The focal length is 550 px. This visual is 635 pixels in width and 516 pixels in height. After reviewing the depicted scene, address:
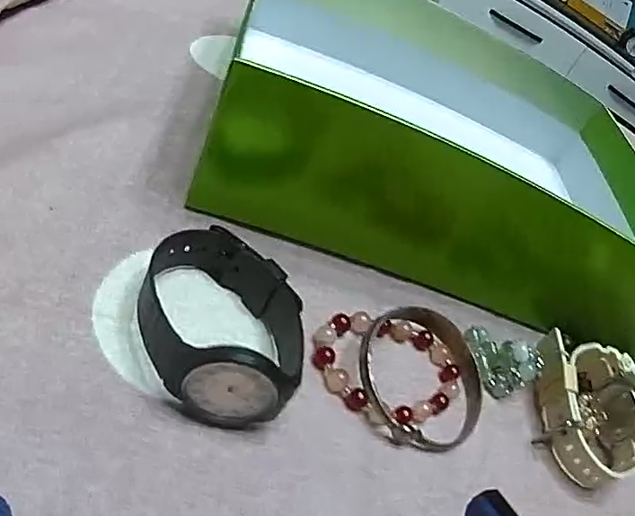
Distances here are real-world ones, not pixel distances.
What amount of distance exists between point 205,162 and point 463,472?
15.6 centimetres

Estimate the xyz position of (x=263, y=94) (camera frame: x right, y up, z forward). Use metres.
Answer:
(-0.018, 0.058, 0.189)

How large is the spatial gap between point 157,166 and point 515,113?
29.0cm

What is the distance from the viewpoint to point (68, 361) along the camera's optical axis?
16.1 centimetres

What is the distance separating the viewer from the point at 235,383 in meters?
0.157

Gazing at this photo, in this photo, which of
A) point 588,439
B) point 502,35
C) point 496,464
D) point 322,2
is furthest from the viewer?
point 502,35

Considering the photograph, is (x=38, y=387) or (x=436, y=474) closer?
(x=38, y=387)

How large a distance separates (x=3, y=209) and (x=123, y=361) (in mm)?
81

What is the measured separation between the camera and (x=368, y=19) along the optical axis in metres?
0.359

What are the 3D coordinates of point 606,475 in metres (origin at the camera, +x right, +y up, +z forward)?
(0.132, -0.089, 0.207)

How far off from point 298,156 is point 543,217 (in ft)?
0.346

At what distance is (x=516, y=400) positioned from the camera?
0.774 feet

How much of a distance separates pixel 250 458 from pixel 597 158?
35.2 centimetres

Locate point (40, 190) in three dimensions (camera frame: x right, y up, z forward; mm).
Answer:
(-110, 30, 203)

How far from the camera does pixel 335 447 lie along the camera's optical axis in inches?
7.15

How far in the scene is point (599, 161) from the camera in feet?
1.247

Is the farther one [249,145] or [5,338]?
[249,145]

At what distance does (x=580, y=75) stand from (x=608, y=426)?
82.17 inches

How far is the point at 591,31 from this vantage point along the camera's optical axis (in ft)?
5.979

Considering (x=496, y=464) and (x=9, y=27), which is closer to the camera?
(x=496, y=464)

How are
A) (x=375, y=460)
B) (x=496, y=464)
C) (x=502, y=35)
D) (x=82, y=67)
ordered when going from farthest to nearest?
(x=502, y=35) → (x=82, y=67) → (x=496, y=464) → (x=375, y=460)

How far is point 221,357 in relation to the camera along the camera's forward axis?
152mm

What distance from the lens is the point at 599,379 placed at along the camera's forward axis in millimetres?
248
